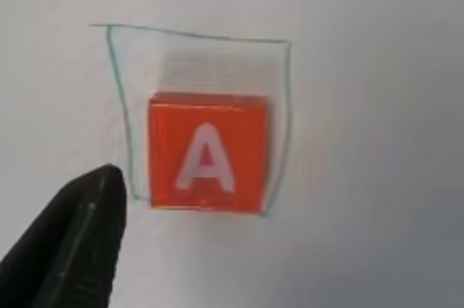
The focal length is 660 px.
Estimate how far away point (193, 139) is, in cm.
16.9
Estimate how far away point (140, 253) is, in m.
0.195
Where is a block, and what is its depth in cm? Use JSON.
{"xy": [205, 127], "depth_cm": 16.8}
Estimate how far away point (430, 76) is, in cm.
18.1
